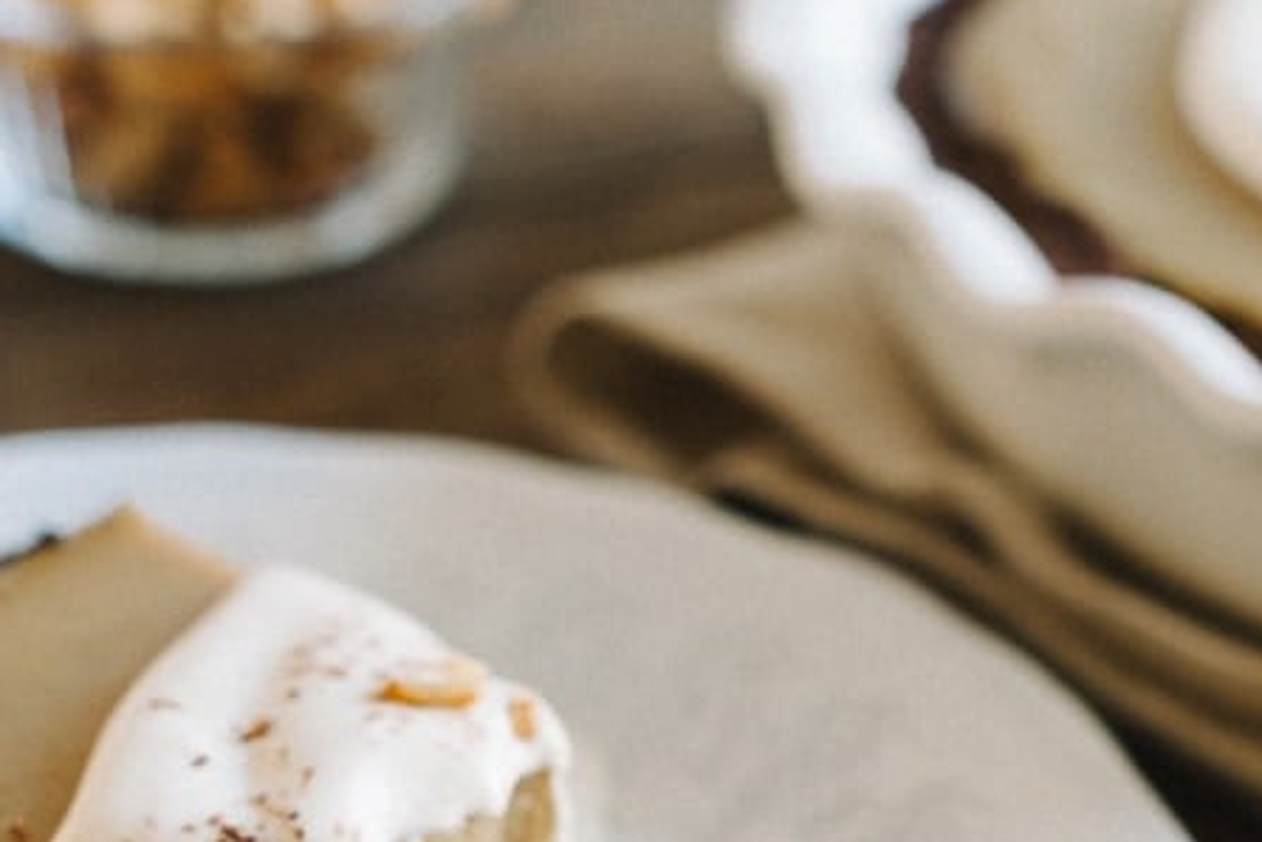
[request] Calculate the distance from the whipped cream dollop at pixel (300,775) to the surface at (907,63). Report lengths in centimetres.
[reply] ~14.9 centimetres
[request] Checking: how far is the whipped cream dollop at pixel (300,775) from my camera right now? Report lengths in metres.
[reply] I'd estimate 0.410 metres.
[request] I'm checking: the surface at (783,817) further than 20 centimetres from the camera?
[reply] Yes
